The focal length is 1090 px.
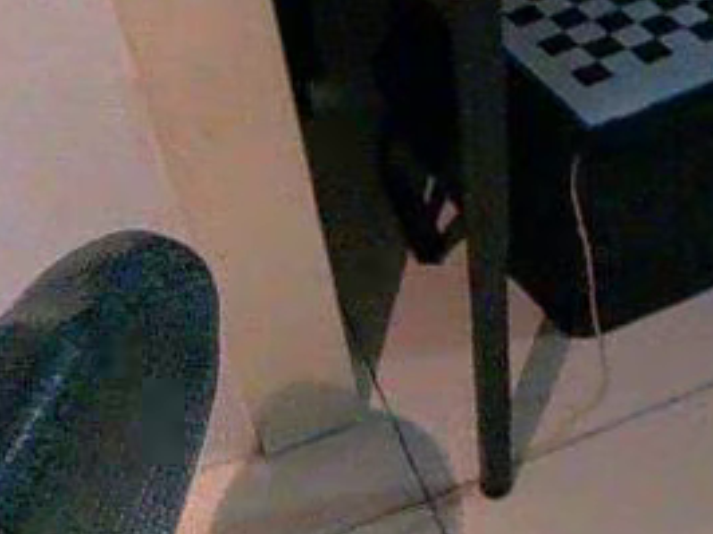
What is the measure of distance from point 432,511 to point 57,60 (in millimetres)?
474

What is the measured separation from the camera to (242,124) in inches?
28.62

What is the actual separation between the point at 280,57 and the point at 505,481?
1.333 feet

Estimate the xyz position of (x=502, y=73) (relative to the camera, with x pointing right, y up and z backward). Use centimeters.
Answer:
(8.5, 11.3, -62.0)

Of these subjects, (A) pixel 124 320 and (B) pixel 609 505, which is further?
(B) pixel 609 505

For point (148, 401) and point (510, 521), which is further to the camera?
point (510, 521)

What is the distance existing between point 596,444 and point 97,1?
1.804 feet

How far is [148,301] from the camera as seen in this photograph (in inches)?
3.53

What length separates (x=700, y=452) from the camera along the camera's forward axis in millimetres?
907

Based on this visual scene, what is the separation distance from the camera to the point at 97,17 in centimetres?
65.4

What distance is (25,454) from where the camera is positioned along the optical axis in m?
0.069

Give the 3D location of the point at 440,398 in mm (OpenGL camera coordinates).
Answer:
(77, -117, -981)

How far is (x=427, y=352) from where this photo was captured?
1.017m

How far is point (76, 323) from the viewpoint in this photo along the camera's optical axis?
0.266 feet

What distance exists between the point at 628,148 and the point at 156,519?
0.824m

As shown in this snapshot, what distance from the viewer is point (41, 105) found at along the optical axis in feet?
2.243

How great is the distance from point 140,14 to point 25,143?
0.377 feet

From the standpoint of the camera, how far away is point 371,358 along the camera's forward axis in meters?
1.024

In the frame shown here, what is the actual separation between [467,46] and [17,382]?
0.548m

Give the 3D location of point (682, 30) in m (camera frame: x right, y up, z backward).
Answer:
(0.292, 0.213, -0.937)
